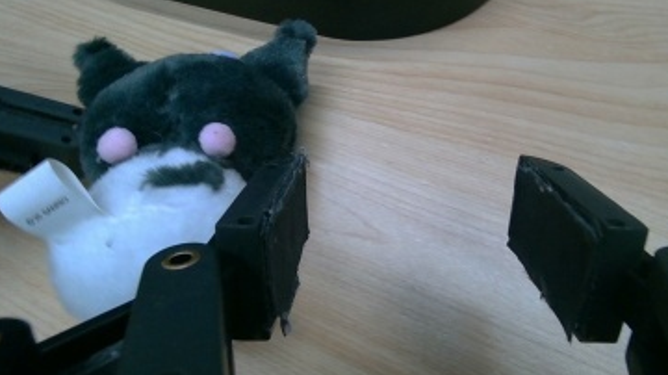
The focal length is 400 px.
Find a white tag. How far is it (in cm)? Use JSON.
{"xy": [47, 199], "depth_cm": 8.7}
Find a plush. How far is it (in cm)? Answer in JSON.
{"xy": [169, 171], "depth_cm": 10.3}
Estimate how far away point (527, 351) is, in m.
0.117
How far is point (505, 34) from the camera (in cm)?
20.3
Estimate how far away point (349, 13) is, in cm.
19.7
